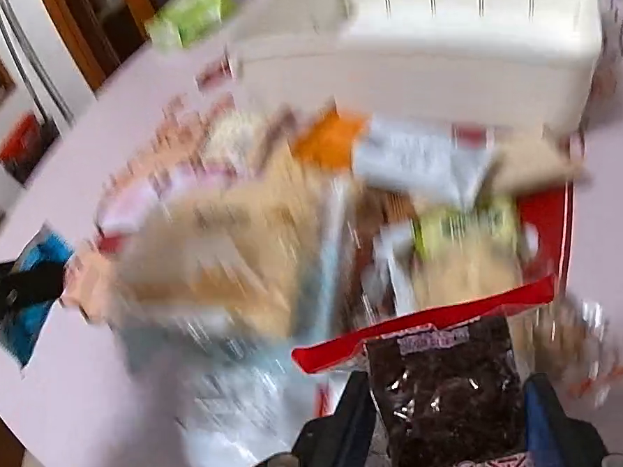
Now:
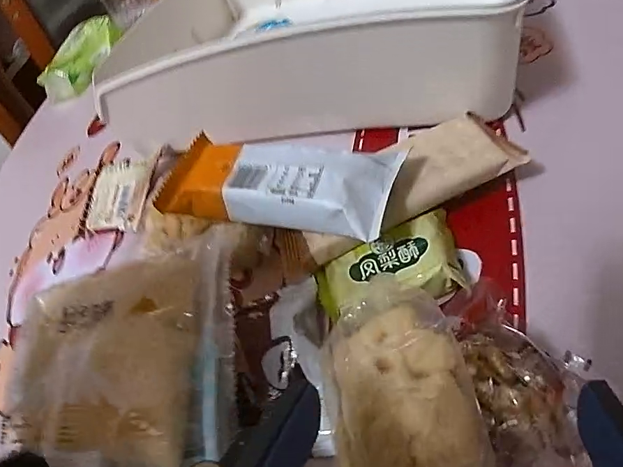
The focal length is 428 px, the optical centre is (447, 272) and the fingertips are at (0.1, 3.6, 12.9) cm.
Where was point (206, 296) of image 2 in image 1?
[331, 220]
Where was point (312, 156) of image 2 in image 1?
[427, 136]
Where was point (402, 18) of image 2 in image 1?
[498, 50]
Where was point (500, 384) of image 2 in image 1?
[542, 318]
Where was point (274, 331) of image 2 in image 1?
[376, 257]
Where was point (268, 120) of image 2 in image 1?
[382, 105]
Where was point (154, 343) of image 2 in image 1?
[287, 245]
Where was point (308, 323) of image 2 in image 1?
[402, 257]
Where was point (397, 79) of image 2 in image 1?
[494, 93]
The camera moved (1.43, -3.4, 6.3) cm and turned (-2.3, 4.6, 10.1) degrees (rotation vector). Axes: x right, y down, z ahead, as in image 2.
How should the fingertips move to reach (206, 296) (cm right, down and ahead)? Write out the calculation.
Match in image 1: (331, 220)
Lens distortion: too large to triangulate
Depth ≈ 15.7 cm
Right of the camera ≈ -10.0 cm
Down from the camera ≈ 1.0 cm
From the fingertips = (right, down, depth) − fingertips = (-10.0, 1.0, 15.7) − (0.1, 3.6, 12.9) = (-10.1, -2.6, 2.8) cm
Between the fingers? no
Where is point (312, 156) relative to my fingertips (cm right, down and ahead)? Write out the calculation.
Match in image 1: (427, 136)
Lens distortion: too large to triangulate
Depth ≈ 18.4 cm
Right of the camera ≈ -6.2 cm
Down from the camera ≈ -5.3 cm
From the fingertips = (right, down, depth) − fingertips = (-6.2, -5.3, 18.4) − (0.1, 3.6, 12.9) = (-6.3, -8.9, 5.5) cm
Between the fingers? no
